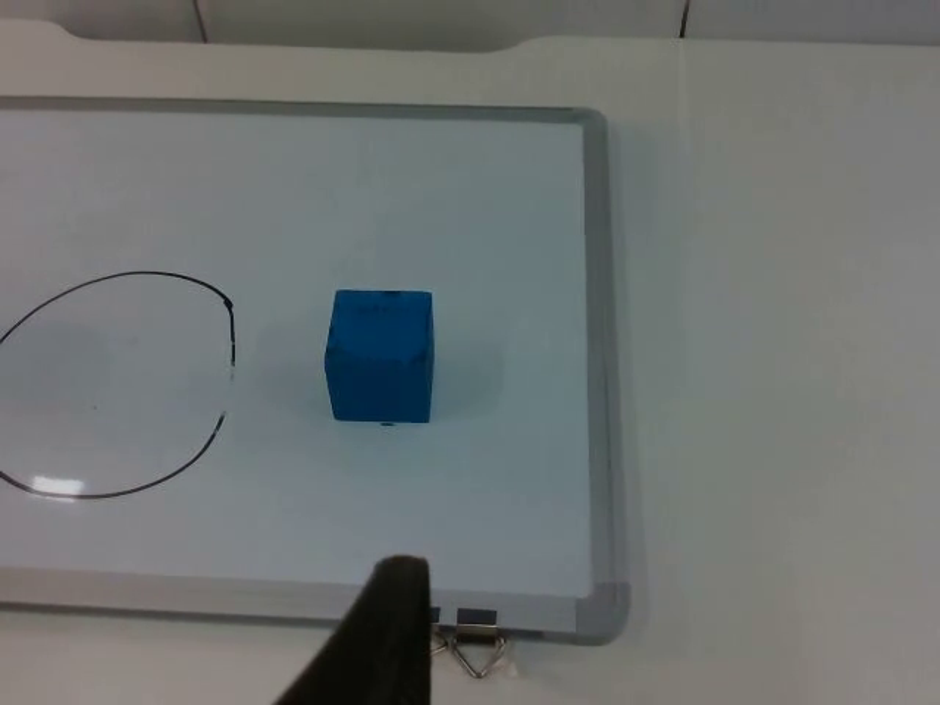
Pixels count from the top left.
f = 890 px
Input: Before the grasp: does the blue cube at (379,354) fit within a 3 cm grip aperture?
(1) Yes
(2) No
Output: (2)
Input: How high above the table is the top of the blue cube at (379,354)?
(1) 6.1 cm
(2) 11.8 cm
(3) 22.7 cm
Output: (1)
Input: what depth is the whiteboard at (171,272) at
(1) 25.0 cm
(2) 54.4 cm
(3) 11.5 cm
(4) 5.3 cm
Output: (2)
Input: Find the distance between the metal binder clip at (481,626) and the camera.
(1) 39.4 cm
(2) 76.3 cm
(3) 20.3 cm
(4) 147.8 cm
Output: (1)
